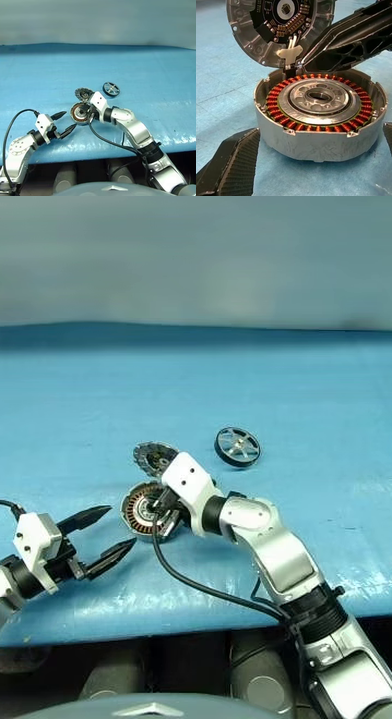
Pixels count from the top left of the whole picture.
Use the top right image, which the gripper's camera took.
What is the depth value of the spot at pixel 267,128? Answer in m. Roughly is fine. The depth is 0.13 meters.
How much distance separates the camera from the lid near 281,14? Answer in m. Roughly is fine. Depth: 0.16 meters.
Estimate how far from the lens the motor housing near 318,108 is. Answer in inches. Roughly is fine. Around 5 inches.
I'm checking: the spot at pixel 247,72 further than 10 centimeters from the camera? Yes.
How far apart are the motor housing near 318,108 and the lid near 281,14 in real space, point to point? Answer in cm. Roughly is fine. Estimated: 8 centimeters.
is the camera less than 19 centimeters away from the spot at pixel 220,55 No.
